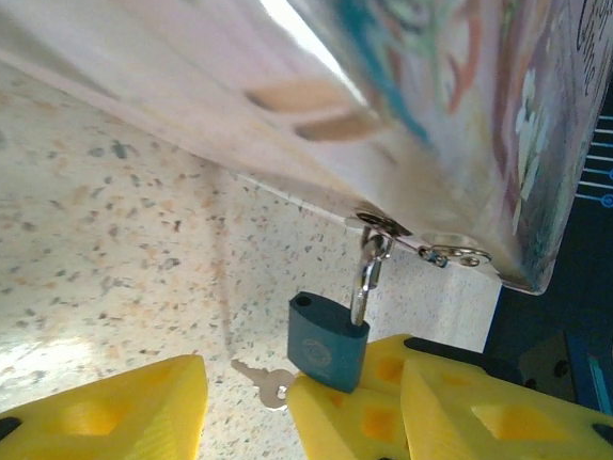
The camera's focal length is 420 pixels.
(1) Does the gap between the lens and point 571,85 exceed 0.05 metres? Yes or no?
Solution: Yes.
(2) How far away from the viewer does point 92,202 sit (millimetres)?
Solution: 103 millimetres.
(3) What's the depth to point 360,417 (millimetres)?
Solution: 124 millimetres.
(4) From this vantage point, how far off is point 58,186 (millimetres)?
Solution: 96 millimetres.
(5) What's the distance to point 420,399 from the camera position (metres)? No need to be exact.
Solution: 0.08 metres.
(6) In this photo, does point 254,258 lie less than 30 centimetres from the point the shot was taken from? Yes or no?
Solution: Yes.
